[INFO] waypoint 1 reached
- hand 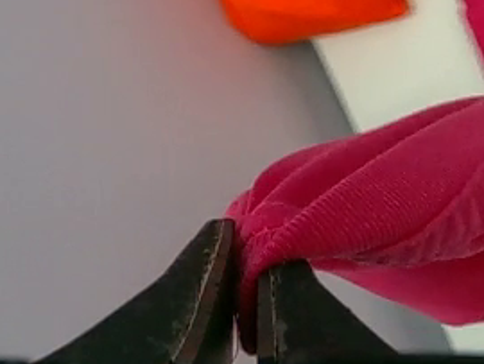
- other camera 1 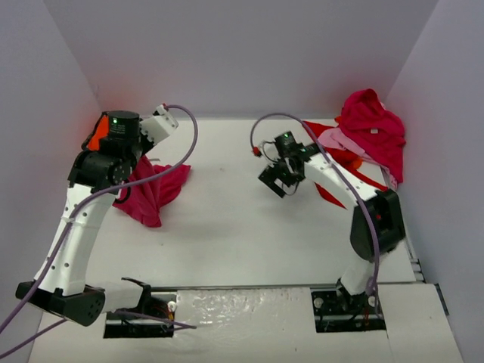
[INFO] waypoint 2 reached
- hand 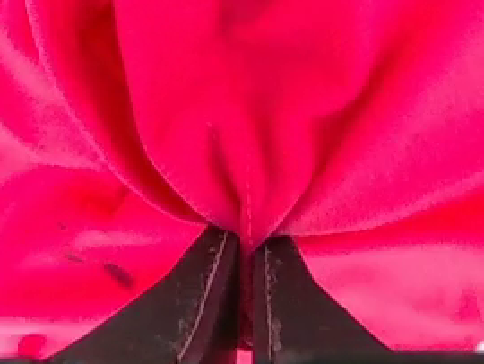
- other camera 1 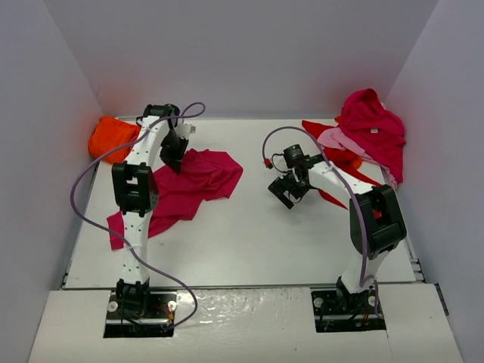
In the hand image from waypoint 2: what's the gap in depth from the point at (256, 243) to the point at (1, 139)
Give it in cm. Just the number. 2.9
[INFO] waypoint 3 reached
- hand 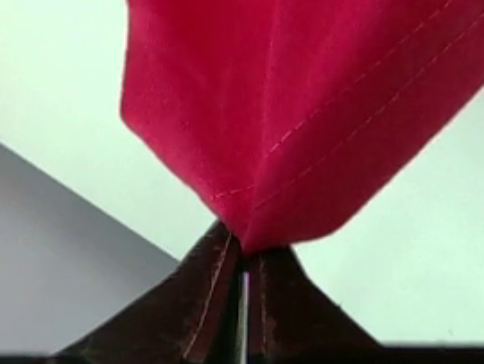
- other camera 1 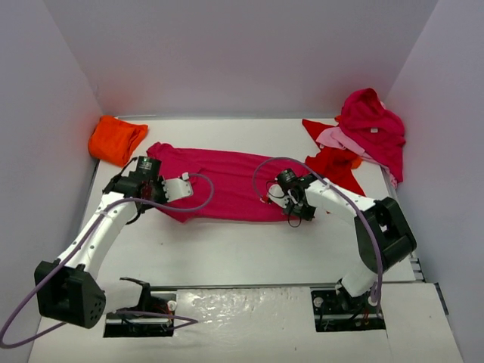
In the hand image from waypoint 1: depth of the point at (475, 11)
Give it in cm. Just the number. 44.5
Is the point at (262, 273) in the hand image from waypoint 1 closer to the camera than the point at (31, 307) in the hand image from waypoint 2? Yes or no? yes
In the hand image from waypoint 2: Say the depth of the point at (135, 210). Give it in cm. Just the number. 17.7
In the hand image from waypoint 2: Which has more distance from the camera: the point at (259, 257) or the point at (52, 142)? point at (52, 142)
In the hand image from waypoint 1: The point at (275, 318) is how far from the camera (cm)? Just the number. 9.0
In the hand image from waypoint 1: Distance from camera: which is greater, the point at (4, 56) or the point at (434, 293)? point at (4, 56)
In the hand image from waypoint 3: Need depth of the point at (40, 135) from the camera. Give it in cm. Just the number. 42.5
